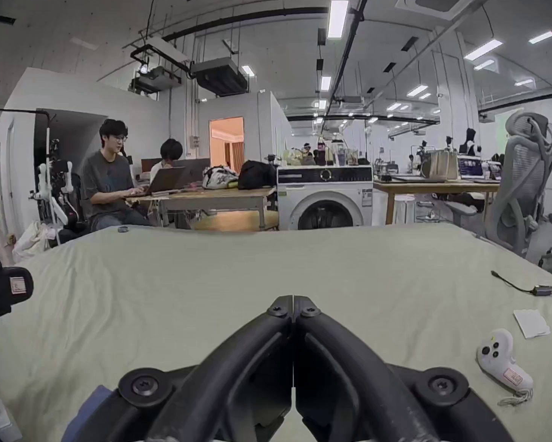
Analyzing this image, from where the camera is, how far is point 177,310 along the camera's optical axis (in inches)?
16.61

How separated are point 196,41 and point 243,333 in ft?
23.552

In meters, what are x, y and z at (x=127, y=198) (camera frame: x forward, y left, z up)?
(1.226, 1.008, 0.132)

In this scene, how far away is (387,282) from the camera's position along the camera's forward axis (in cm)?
47.5

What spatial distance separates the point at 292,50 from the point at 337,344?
323.18 inches

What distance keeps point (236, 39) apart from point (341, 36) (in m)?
3.685

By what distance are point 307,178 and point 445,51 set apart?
22.829 feet

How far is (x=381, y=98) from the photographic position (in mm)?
6601

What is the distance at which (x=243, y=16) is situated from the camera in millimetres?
2604

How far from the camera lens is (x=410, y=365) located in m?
0.236

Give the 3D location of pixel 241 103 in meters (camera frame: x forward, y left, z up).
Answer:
(5.658, 1.085, 3.447)

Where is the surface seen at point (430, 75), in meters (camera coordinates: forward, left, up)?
(4.548, -4.907, 4.596)

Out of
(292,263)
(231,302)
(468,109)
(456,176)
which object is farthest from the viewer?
(468,109)

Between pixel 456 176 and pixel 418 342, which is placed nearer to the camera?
pixel 418 342

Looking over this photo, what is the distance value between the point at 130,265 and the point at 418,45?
8786 millimetres

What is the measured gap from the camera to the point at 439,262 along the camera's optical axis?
0.516m

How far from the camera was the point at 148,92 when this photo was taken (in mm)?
4762

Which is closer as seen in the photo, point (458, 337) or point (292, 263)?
point (458, 337)

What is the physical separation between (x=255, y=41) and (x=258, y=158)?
12.597 ft

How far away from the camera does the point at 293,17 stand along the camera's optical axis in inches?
159.31

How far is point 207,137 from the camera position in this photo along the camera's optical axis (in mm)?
6007

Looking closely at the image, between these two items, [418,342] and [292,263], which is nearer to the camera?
[418,342]

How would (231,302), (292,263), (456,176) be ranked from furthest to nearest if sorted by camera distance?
1. (456,176)
2. (292,263)
3. (231,302)
